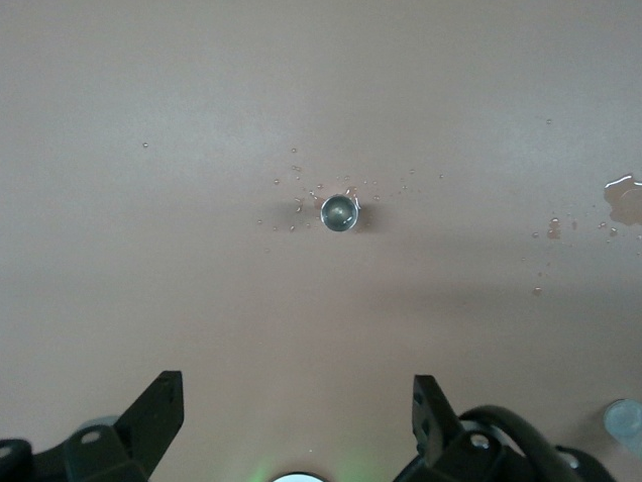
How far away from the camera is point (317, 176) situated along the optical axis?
0.62 metres

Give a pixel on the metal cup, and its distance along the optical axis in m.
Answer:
[339,211], 0.571 m

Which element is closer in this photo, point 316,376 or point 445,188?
point 445,188

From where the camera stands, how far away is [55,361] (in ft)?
2.24

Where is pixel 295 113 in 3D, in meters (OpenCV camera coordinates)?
(-0.039, -0.196, 0.604)

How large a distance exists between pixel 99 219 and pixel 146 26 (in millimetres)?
310

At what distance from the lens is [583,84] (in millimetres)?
582

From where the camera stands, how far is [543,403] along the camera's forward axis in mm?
661

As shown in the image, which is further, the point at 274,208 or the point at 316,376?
the point at 316,376

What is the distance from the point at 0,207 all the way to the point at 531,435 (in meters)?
0.80

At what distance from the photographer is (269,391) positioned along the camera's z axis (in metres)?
0.68

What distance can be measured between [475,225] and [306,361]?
358 mm

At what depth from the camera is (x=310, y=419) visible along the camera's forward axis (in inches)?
26.80

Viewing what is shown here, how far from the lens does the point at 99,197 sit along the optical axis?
2.082ft

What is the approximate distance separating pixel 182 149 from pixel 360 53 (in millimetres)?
312

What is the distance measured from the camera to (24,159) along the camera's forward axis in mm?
630

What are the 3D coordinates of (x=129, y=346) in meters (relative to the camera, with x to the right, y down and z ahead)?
(-0.331, 0.182, 0.672)
